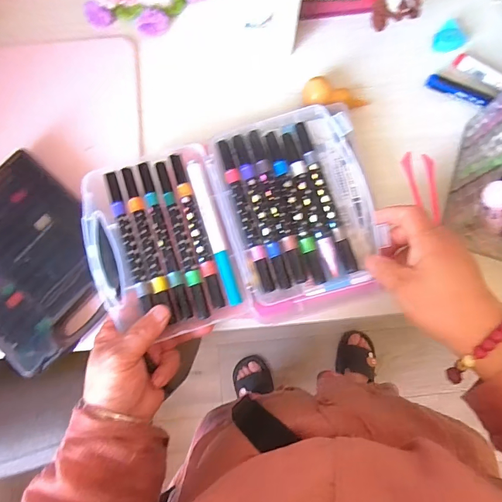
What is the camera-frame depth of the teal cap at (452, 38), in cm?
40.3
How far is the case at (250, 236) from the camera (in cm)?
34.9
